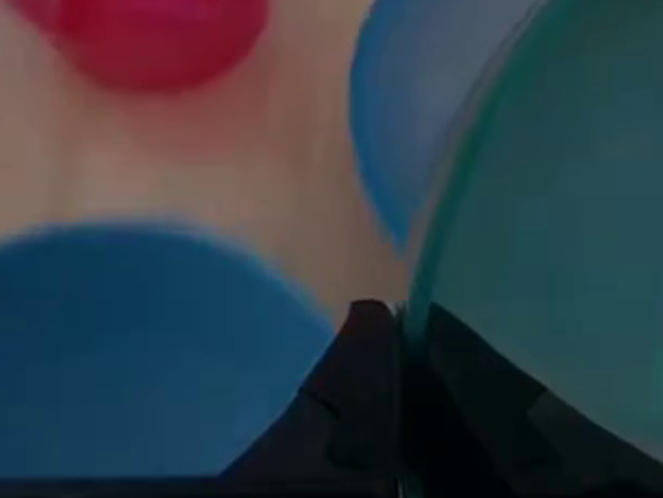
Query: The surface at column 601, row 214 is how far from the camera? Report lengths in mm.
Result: 120 mm
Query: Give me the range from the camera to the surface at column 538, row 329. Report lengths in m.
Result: 0.122 m
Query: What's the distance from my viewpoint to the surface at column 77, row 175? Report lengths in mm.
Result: 285 mm
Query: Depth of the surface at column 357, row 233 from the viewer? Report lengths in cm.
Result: 27.7 cm
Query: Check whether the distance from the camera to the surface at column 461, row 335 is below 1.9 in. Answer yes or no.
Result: no
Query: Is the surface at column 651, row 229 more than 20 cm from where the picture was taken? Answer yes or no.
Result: no
